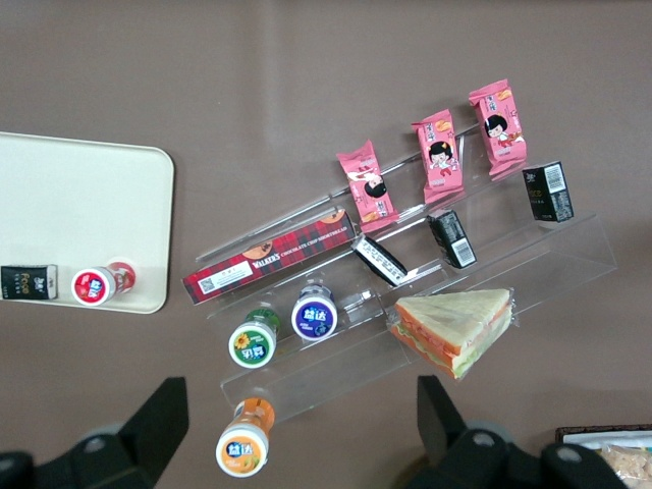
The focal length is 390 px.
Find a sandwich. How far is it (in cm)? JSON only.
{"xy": [455, 328], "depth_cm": 40.9}
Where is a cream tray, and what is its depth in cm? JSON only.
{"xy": [61, 195], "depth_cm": 61.9}
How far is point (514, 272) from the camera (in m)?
0.636
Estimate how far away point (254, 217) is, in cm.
62.5
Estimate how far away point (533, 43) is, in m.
0.600
